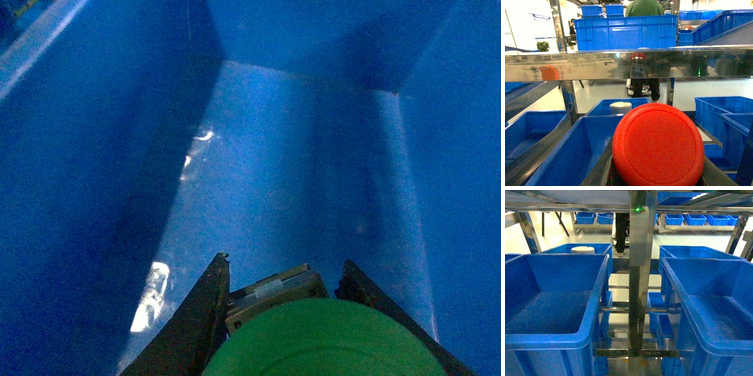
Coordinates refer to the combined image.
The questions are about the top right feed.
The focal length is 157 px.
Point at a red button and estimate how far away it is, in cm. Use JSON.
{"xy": [658, 143], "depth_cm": 6.4}
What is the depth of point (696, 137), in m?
0.066
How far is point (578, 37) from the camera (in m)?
0.636
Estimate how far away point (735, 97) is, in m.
1.075
